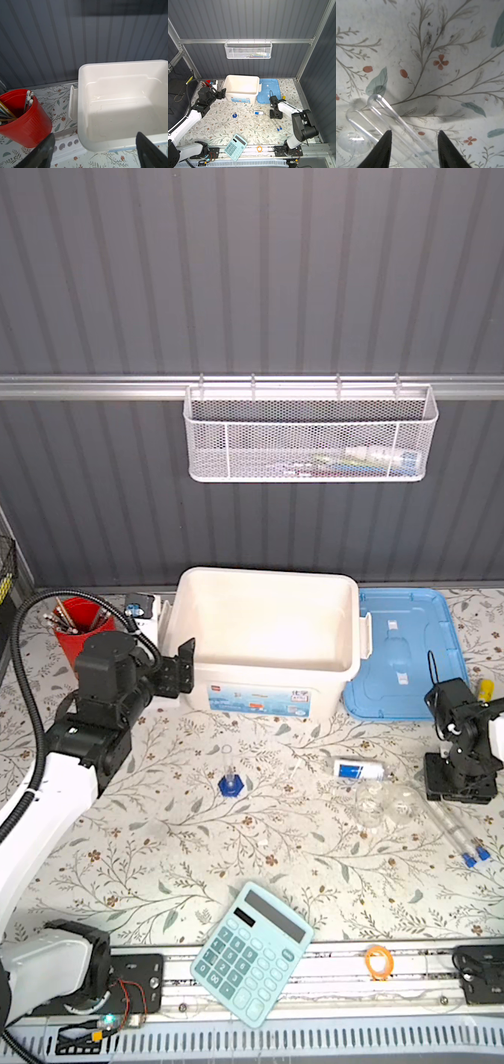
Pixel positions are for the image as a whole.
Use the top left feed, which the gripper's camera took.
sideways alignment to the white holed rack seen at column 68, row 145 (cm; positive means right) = -8
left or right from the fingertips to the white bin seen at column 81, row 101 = left
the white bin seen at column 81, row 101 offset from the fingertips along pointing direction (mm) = 114
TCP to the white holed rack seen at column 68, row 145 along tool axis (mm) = 109
